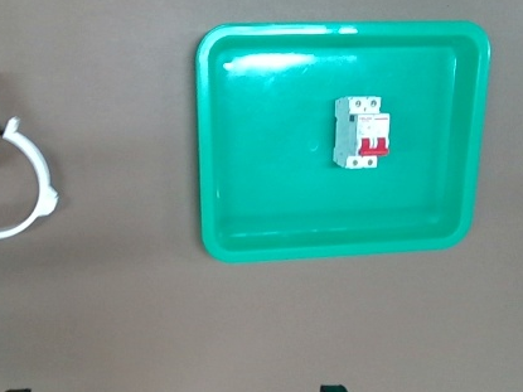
width of the green tray at x=276, y=198 in cm?
32.8 cm.
How far should the jaws open to grab the circuit breaker at x=363, y=127 in cm?
5.9 cm.
depth of the circuit breaker at x=363, y=127
Answer in cm.
51.2 cm.
How far back from the lens is the green tray at x=276, y=198 in cm?
58.6 cm.
